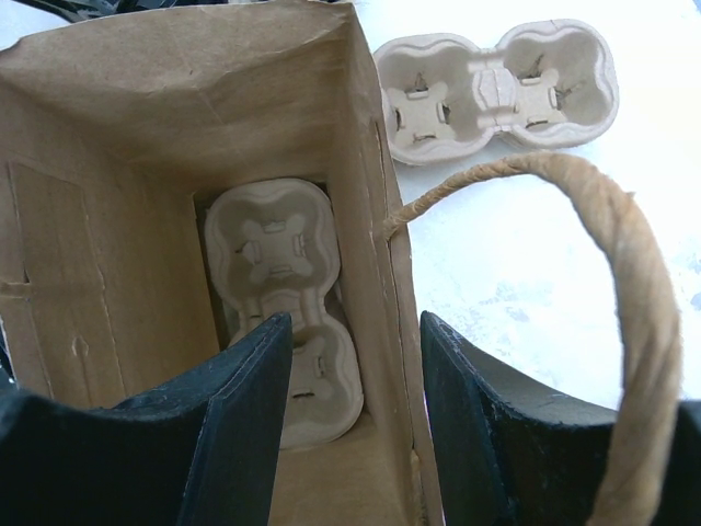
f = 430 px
[request] what is distance of point [25, 373] to the camera
Measure in millimeters.
[reply] ~163 millimetres
[request] Can you tell how far point [461, 322] is from the camera, in millimeters?
[reply] ~407 millimetres
[request] Estimate how far from the lens point [311, 452] is. Measure in millimeters.
[reply] ~339 millimetres
[request] Of the two, point [193, 276] and point [664, 48], which is closest to the camera?
[reply] point [193, 276]
[request] What is the distance between the camera and point [643, 106], in millimeters?
[reply] ~427 millimetres
[request] What's the distance to point [678, 269] from the camera position, in millimeters?
[reply] ~426 millimetres
[request] Judging from the image, how far is point [664, 48] from point [461, 322], in millimeters?
[reply] ~346 millimetres
